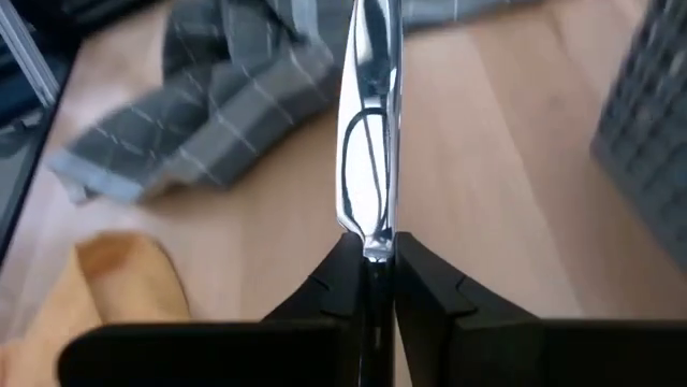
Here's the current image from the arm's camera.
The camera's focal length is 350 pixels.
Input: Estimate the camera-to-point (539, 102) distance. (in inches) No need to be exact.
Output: 8
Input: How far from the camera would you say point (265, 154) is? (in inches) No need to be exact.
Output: 11
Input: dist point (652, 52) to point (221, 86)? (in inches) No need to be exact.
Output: 9
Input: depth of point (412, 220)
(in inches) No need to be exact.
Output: 8
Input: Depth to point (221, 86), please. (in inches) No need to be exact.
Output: 10
